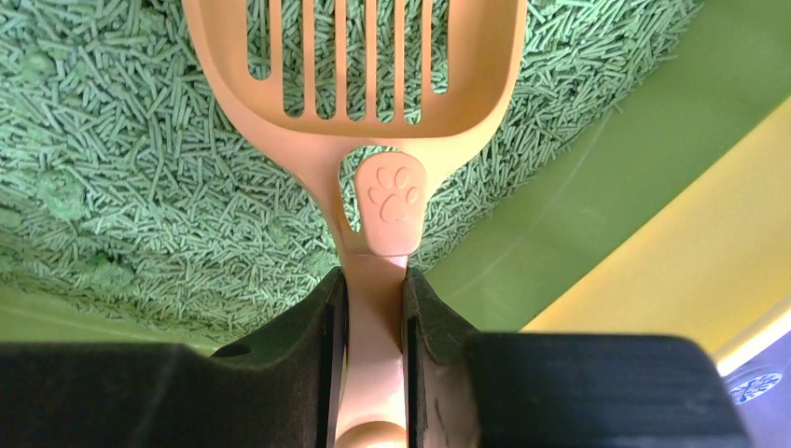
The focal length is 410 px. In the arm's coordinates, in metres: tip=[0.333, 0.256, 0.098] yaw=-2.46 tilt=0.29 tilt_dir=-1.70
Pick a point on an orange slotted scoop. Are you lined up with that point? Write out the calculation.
Orange slotted scoop: pixel (306, 142)
Spot straight below the gripper: (374, 276)
Gap right in the picture: about -0.018 m
Gap up in the picture: about 0.053 m
Picture right, in the arm's axes = (cos(yaw), sin(yaw)) = (cos(-2.46), sin(-2.46)) = (-0.777, -0.630)
Picture up, in the arm's axes = (-sin(yaw), cos(yaw)) = (0.630, -0.777)
Move = gap right * picture right + gap up * picture up = -0.018 * (-0.777, -0.630) + 0.053 * (0.630, -0.777) = (0.047, -0.030) m
Target = tip + move = (0.333, 0.256) + (0.047, -0.030) = (0.380, 0.226) m
Length of the move = sqrt(0.047^2 + (-0.030)^2) = 0.056 m
Lined up (within 0.02 m)? 0.056 >= 0.02, so no
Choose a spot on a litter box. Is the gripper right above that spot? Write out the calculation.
Litter box: pixel (635, 245)
Spot straight below the gripper: (374, 276)
Gap right in the picture: about 0.109 m
Gap up in the picture: about -0.002 m
Picture right, in the arm's axes = (cos(yaw), sin(yaw)) = (cos(-2.46), sin(-2.46)) = (-0.777, -0.630)
Picture up, in the arm's axes = (-sin(yaw), cos(yaw)) = (0.630, -0.777)
Move = gap right * picture right + gap up * picture up = 0.109 * (-0.777, -0.630) + (-0.002) * (0.630, -0.777) = (-0.086, -0.067) m
Target = tip + move = (0.333, 0.256) + (-0.086, -0.067) = (0.247, 0.189) m
Length of the move = sqrt((-0.086)^2 + (-0.067)^2) = 0.109 m
Lined up (within 0.02 m)? 0.109 >= 0.02, so no
